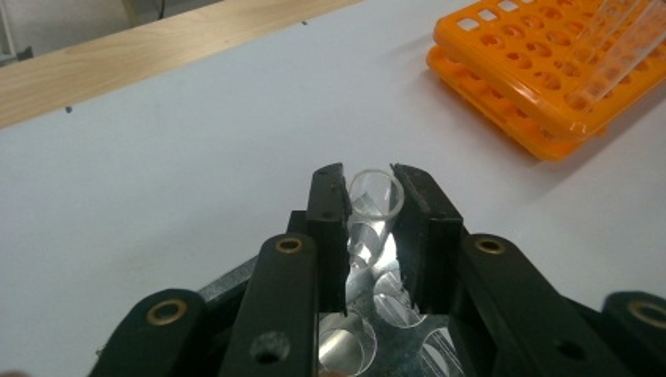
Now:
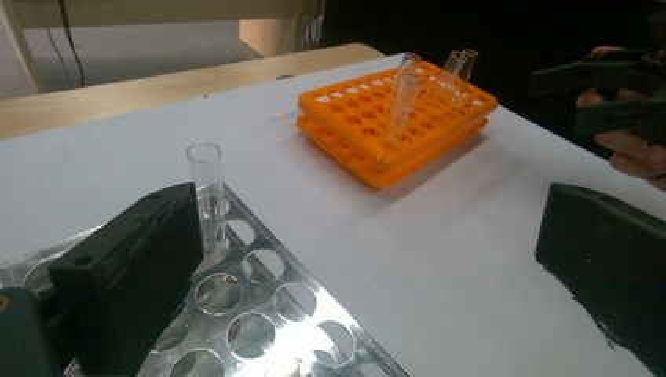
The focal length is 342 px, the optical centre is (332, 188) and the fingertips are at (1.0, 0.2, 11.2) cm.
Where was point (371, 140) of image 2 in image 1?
[552, 96]
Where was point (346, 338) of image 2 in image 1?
out of view
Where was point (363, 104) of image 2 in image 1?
[529, 30]
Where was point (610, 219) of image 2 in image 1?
out of view
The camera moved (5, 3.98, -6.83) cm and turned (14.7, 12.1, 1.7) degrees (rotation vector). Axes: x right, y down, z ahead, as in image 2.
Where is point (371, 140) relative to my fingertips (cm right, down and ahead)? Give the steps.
Same point in image 1: (552, 96)
Lens distortion: small
Corrected for the turn = (552, 96) rotated by (-14.7, -12.1, -1.7) degrees = (454, 186)
Shift in x = 454 - 371 = 83 px
Pixels from centre = 454 - 332 = 122 px
Depth = (focal length * move right - pixels from centre * move ahead) / shift = (342 * 5 - 122 * (-6.83)) / 83 = (1710 - (-833.26)) / 83 = 2543.26 / 83 = 30.6 cm
Right of the camera = (x - centre x) * depth / focal length = (371 - 332) * 30.6 / 342 = 3.5 cm
Down from the camera = (y - centre y) * depth / focal length = (140 - 188) * 30.6 / 342 = -4.3 cm
Offset = (right, down, depth) - fingertips = (3.5, -4.3, 30.6) - (1.0, 0.2, 11.2) = (2.5, -4.5, 19.4) cm
Between the fingers? no
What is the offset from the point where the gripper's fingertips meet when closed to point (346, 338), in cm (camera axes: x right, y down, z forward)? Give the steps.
Same point in image 1: out of view, so can't triangulate
Estimated depth ~ 14.2 cm
Right of the camera = (x - centre x) * depth / focal length = (346 - 332) * 14.2 / 342 = 0.6 cm
Down from the camera = (y - centre y) * depth / focal length = (338 - 188) * 14.2 / 342 = 6.2 cm
Offset = (right, down, depth) - fingertips = (0.6, 6.2, 14.2) - (1.0, 0.2, 11.2) = (-0.4, 6.0, 3.0) cm
Between the fingers? no
